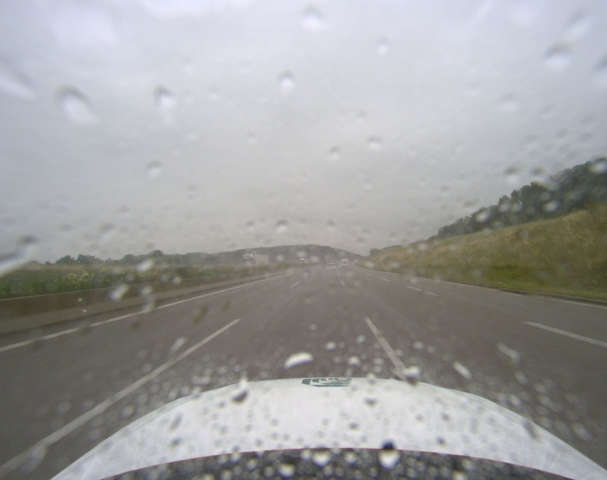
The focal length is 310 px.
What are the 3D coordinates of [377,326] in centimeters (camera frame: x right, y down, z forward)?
(180, 206, 721)

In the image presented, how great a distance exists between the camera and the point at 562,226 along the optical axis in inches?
888

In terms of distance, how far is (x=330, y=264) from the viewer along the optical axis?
54.9m

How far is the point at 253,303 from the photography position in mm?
12102

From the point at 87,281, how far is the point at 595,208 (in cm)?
3138

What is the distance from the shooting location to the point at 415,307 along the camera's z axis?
10032mm

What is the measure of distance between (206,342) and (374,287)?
13.8m

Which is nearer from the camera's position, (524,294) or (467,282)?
(524,294)

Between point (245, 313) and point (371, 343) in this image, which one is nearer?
point (371, 343)

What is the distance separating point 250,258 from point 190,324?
65333mm

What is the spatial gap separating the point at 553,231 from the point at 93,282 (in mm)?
29295

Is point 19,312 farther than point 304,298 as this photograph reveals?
No

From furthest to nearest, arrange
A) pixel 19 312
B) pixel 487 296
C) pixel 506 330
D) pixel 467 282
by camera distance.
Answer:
pixel 467 282, pixel 487 296, pixel 19 312, pixel 506 330

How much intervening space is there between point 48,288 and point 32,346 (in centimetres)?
403

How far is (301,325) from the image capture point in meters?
7.54

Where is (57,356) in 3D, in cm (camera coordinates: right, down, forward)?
(-441, 208, 569)

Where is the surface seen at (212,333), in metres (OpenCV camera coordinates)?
(-2.04, 2.08, 6.92)

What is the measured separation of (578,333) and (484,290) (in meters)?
9.25

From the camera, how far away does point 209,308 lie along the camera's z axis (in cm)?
1094

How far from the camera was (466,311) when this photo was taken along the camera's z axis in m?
8.85

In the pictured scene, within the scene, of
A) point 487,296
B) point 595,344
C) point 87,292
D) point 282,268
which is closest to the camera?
point 595,344

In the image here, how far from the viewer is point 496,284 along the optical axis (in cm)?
1704

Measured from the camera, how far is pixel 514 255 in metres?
23.0
